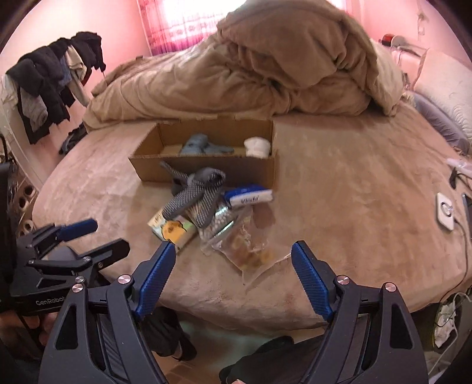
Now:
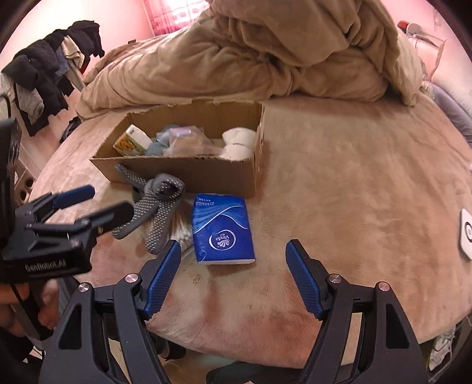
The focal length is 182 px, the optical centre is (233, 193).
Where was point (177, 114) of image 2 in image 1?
[203, 126]
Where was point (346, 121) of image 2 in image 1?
[335, 133]
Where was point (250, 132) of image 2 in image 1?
[265, 141]
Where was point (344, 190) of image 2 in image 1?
[335, 182]
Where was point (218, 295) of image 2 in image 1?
[254, 258]
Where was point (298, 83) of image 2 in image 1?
[295, 102]
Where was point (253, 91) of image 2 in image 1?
[259, 109]
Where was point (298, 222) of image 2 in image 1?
[306, 203]
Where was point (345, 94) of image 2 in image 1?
[333, 110]
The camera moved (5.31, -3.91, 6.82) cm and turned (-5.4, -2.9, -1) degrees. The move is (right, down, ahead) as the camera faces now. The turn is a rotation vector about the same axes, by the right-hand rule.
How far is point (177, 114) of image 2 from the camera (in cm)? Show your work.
In image 1: (203, 126)
Lens distortion: too large to triangulate
Estimated depth ≈ 27.2 cm
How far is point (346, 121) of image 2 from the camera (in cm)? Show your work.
In image 1: (335, 133)
Lens distortion: too large to triangulate
Estimated depth ≈ 29.1 cm
